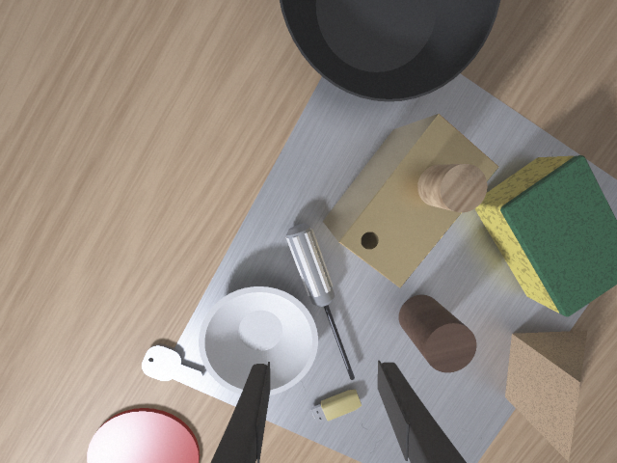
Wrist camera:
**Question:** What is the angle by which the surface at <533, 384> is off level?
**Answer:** 90 degrees.

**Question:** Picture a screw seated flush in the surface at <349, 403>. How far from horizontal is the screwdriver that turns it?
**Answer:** 88 degrees.

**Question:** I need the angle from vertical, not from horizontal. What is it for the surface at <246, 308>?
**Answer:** 54 degrees.

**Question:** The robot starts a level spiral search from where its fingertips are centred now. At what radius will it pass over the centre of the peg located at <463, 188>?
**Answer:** 9 cm.

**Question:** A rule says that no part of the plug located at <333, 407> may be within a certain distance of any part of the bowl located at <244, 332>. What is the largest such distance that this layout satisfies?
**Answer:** 4 cm.

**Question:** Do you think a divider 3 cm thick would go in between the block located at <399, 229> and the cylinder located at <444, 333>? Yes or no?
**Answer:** Yes.

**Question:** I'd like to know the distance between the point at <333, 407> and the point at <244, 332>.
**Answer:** 9 cm.

